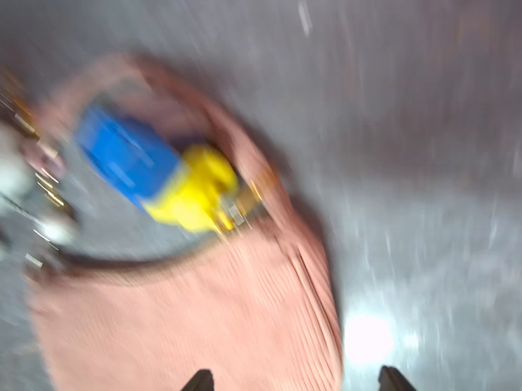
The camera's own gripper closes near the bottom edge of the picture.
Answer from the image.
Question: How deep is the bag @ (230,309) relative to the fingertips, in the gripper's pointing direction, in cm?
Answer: 9.1

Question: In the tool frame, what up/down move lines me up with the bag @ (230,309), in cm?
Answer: down 4.9

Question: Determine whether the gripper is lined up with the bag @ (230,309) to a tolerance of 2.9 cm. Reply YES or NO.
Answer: NO.

